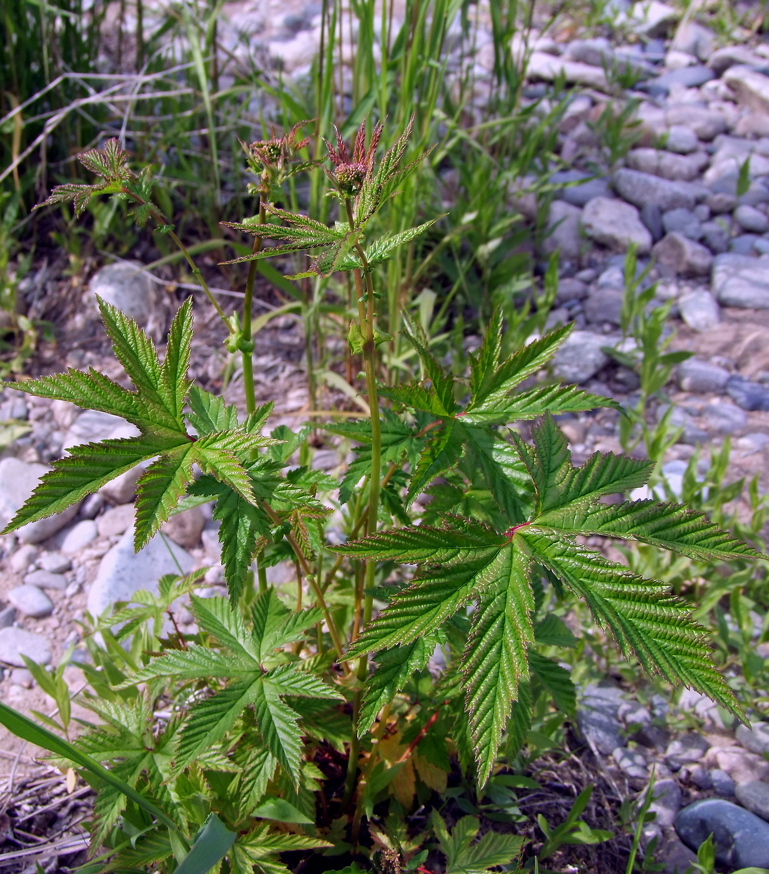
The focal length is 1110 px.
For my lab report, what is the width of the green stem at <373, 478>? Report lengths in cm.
Something like 0.4 centimetres.
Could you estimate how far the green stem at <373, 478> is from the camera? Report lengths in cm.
The camera is 55.6 centimetres from the green stem at <373, 478>.
